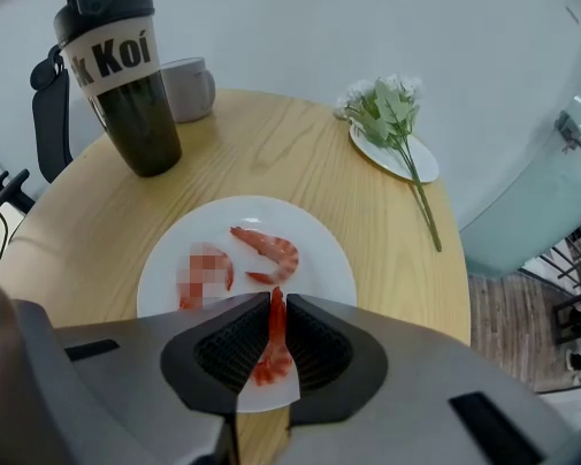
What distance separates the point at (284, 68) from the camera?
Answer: Roughly 0.363m from the viewpoint.
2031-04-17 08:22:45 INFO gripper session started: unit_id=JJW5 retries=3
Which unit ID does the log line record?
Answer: JJW5
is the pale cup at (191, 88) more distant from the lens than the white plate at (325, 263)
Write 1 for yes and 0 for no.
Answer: 1
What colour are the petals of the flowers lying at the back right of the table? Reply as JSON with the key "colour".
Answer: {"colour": "white"}
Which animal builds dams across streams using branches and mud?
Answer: The beaver
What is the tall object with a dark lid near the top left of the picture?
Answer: A tumbler
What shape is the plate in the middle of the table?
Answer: Round
